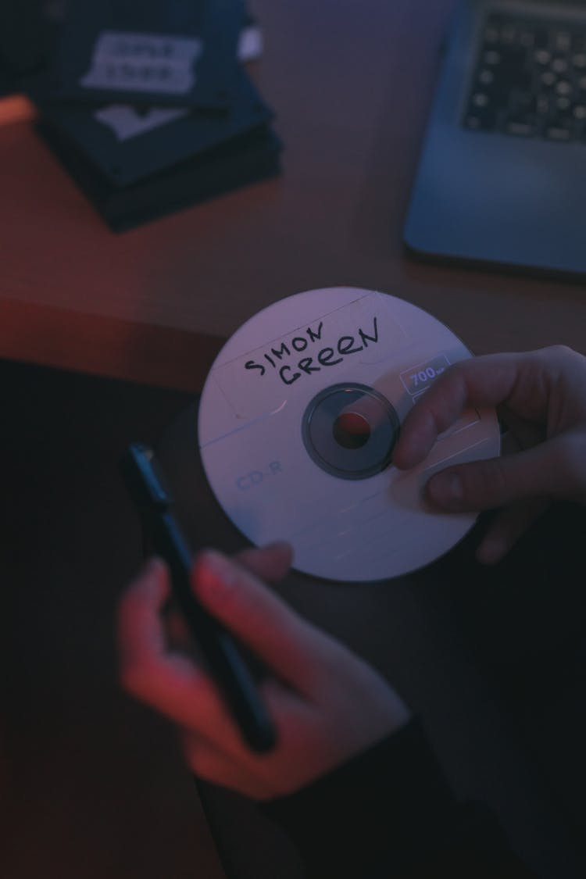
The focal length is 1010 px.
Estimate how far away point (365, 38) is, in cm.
52.4
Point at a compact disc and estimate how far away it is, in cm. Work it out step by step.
Location: (334, 433)
Opposite edges: (298, 295), (374, 577)
Size in pixels = sqrt((374 - 298)^2 + (577 - 295)^2) = 292 px
Actual size: about 12.1 cm
Distance from the camera = focal length * actual size / size in pixels = 1010 * 12.1 / 292 = 41.9 cm
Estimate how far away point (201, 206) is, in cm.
46.3
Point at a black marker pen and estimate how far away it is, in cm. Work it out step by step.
Location: (189, 604)
Opposite edges: (128, 448), (266, 749)
Size in pixels = sqrt((266 - 128)^2 + (749 - 448)^2) = 331 px
Actual size: about 11.7 cm
Distance from the camera = focal length * actual size / size in pixels = 1010 * 11.7 / 331 = 35.7 cm
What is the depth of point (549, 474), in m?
0.399
